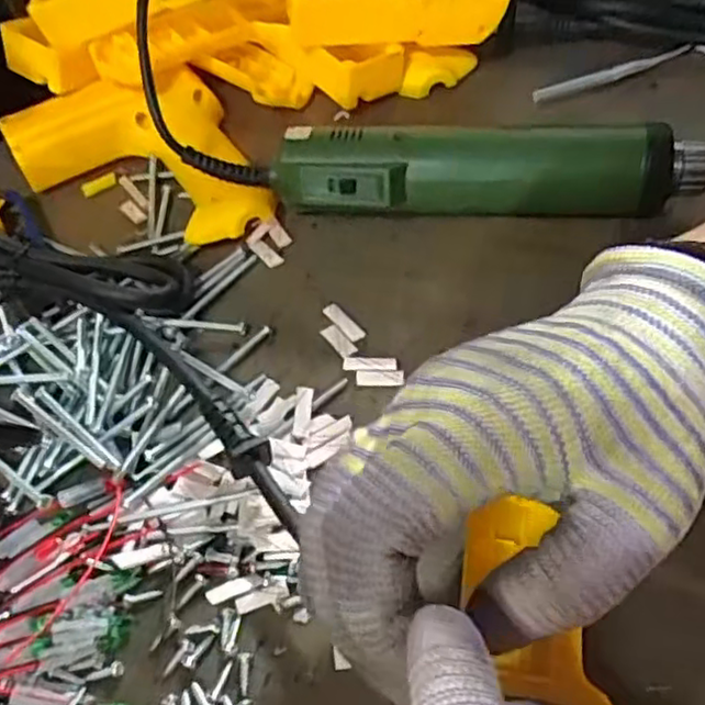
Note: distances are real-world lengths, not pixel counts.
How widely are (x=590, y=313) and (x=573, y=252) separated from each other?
0.153 m

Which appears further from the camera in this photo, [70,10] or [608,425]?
[70,10]

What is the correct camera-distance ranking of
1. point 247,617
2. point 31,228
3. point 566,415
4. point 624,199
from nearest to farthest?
point 566,415 < point 247,617 < point 624,199 < point 31,228

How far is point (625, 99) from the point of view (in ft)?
1.366

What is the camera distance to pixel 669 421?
0.589 feet

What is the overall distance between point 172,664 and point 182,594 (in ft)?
0.082

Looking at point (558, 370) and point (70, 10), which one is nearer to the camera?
point (558, 370)

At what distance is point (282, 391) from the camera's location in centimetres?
31.7

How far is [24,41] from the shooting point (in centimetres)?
40.3

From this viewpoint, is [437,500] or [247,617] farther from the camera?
[247,617]

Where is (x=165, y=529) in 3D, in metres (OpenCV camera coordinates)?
(-0.073, 0.070, 0.280)

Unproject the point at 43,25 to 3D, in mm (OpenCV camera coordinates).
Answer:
(-164, -172, 402)

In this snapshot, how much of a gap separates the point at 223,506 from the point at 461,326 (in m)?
0.134

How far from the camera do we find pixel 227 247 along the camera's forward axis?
0.370 meters

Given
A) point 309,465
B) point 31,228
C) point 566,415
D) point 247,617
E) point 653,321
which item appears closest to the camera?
point 566,415

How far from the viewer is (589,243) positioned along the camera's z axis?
0.351 m

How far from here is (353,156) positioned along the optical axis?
13.76 inches

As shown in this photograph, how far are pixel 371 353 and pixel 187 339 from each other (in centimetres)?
8.6

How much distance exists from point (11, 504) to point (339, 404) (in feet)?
0.459

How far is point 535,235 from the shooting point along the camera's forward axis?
0.355 meters

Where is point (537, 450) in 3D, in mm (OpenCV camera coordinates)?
(44, 23, 168)

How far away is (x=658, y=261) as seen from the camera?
21.8 cm

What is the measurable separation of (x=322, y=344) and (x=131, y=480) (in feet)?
0.336
